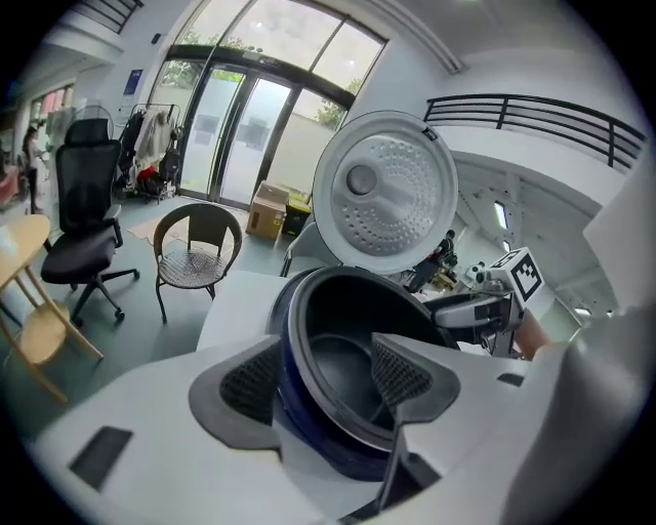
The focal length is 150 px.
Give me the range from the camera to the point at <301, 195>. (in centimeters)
330.7 cm.

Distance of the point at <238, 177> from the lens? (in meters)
2.723 m.

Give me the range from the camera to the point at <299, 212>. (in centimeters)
281.9 cm.

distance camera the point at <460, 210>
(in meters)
4.520 m.

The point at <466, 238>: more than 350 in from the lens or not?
No.

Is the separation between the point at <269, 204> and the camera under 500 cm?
Yes.

